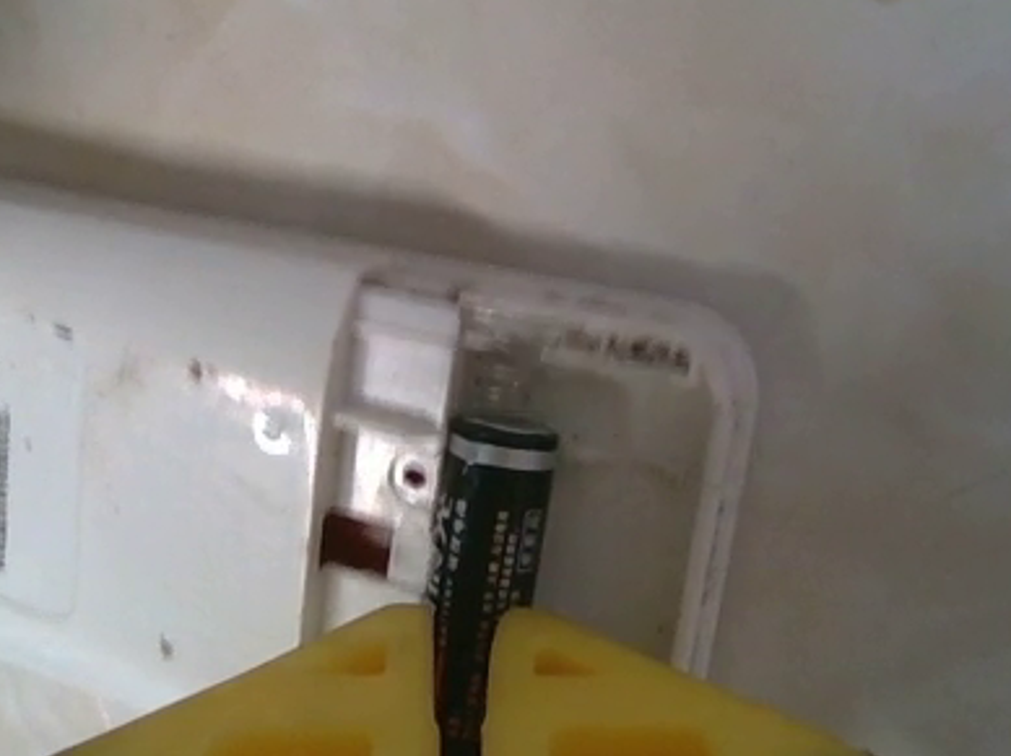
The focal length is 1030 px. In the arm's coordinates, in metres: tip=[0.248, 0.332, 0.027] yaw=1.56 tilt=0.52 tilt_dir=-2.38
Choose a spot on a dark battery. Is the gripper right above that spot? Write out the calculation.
Dark battery: at (502, 455)
Spot straight below the gripper: (507, 600)
Offset right in the picture ≈ 0.005 m
Offset up in the picture ≈ 0.020 m
Picture right, in the arm's axes = (cos(yaw), sin(yaw)) = (cos(1.56), sin(1.56)) = (0.011, 1.000)
Picture up, in the arm's axes = (-sin(yaw), cos(yaw)) = (-1.000, 0.011)
Move = offset right × picture right + offset up × picture up = 0.005 × (0.011, 1.000) + 0.020 × (-1.000, 0.011) = (-0.020, 0.005) m
Target = tip + move = (0.248, 0.332) + (-0.020, 0.005) = (0.228, 0.337) m
Distance to move = √((-0.020)² + 0.005²) = 0.021 m
Lined up (within 0.02 m)? 0.021 ≥ 0.02, so no
